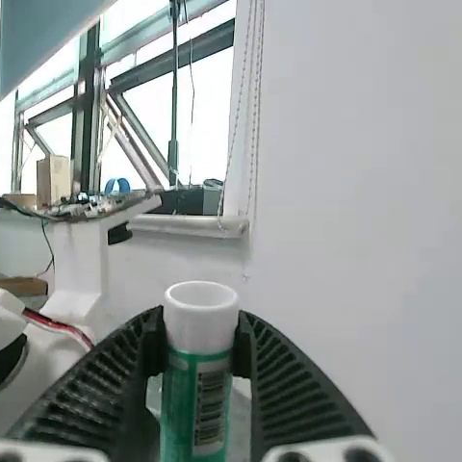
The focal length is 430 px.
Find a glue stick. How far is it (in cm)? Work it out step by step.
Location: (208, 298)
Opposite edges: (166, 371), (230, 372)
Apparent span = √((230 - 166)² + (372 - 371)²) = 64 px
Physical span ≈ 1.8 cm
Distance from the camera = focal length × physical span / apparent span = 430 × 1.8 / 64 = 12.1 cm
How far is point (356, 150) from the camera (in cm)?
56.1
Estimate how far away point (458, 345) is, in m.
0.481
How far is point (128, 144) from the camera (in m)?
1.351
